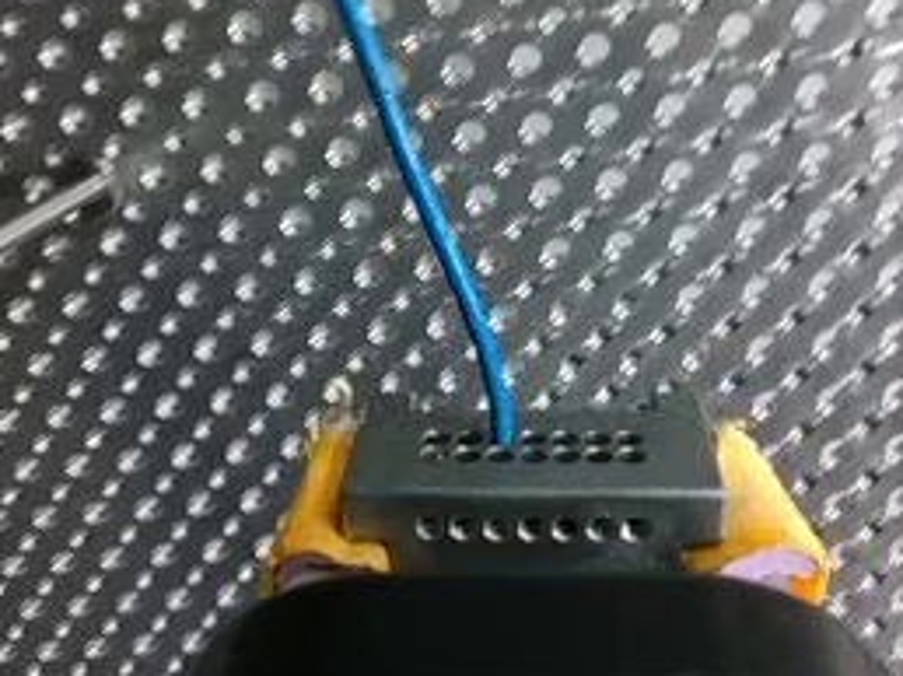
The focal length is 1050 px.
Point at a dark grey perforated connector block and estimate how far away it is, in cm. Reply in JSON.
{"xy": [589, 499], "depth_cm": 11.2}
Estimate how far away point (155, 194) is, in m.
0.33
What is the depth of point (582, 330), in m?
0.34
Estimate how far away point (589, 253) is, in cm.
32.6
